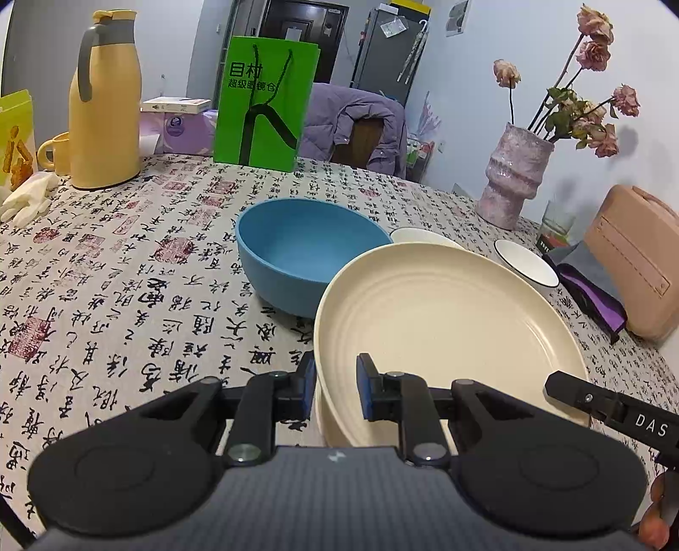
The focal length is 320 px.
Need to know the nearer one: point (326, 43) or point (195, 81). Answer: That would be point (195, 81).
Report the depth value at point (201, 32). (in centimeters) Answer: Roughly 195.6 centimetres from the viewpoint.
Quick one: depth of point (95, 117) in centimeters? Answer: Looks like 34.3 centimetres.
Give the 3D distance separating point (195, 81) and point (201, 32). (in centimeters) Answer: Around 50.7 centimetres.
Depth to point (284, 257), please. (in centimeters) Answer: Depth: 34.6 centimetres.
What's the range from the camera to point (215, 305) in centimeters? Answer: Roughly 28.8 centimetres from the viewpoint.
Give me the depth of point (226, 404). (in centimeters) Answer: Its depth is about 8.9 centimetres.
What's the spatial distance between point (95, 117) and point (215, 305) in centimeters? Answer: Straight line: 39.8 centimetres.
